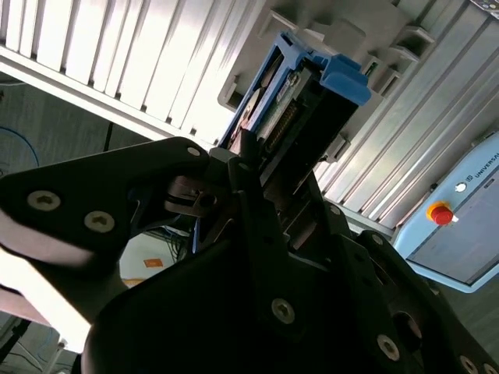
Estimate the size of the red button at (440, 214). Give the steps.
Real span ≈ 3.2 cm
Edges: (434, 208), (449, 223)
Span in pixels = √((449 − 434)² + (223 − 208)²) = 21 px
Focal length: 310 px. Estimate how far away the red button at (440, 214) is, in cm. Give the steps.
Depth = focal length × real span ÷ span in pixels = 310 × 3.2 ÷ 21 = 47.2 cm
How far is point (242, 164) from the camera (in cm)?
11.8
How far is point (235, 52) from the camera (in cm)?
41.3
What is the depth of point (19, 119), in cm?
132.0
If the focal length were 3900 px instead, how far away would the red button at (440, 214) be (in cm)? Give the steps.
Depth = focal length × real span ÷ span in pixels = 3900 × 3.2 ÷ 21 = 594.3 cm
